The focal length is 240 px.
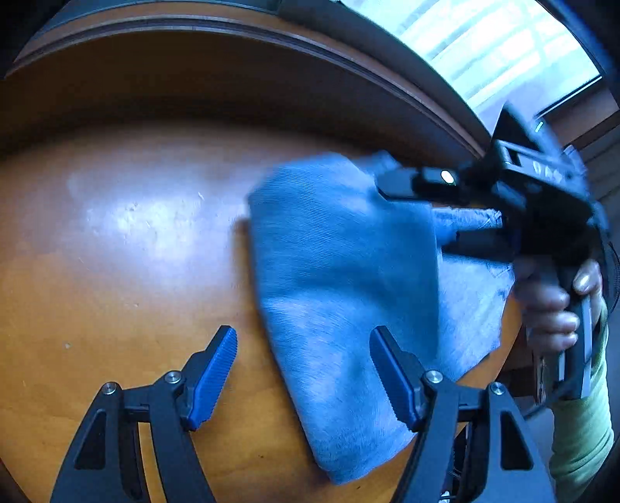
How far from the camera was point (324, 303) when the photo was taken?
0.152 metres

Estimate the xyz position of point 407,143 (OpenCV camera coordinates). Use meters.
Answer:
(0.179, -0.212, 0.365)

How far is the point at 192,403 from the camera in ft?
0.208

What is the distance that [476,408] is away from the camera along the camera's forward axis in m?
0.058

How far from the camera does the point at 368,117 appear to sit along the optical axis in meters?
0.288

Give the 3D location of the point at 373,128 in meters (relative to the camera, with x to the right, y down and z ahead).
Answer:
(0.101, -0.203, 0.313)

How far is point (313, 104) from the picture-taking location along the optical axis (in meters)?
0.248

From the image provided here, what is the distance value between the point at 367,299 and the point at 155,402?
14.2 cm

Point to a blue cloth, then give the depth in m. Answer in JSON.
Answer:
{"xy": [341, 294], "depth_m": 0.157}

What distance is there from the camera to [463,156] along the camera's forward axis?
1.412 ft

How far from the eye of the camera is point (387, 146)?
36.5 cm

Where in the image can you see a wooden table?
[128,279]

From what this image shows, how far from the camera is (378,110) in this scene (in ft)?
0.908
